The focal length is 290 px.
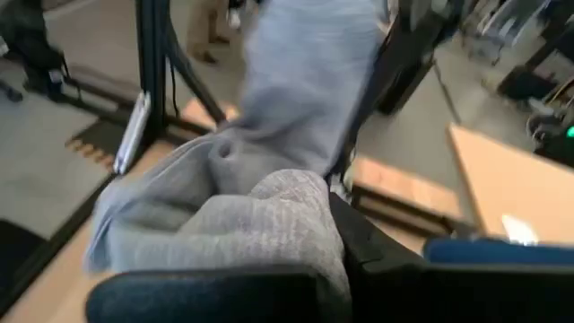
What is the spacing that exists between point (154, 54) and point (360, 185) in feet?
1.64

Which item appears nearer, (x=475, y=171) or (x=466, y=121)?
(x=475, y=171)

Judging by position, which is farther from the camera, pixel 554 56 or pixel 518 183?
pixel 554 56

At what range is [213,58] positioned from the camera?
101.76 inches

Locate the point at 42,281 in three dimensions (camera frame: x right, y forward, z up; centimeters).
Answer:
(-33.5, 39.9, -16.7)

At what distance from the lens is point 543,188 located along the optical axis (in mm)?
887

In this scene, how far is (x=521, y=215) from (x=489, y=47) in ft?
14.40

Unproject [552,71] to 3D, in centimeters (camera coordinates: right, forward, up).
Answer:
(316.9, 341.8, 105.5)

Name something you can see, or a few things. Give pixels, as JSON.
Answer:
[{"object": "garment", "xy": [268, 215]}]

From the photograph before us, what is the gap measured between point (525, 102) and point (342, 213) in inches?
180.81

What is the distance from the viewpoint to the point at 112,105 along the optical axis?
639 millimetres

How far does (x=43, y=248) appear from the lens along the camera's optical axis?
1.390 feet

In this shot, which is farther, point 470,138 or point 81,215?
point 470,138

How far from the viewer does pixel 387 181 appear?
2.432 ft

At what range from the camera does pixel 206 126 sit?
26.04 inches

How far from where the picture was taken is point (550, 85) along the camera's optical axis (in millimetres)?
3337

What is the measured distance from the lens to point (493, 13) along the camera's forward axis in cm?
387.7

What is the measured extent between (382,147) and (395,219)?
1720 mm
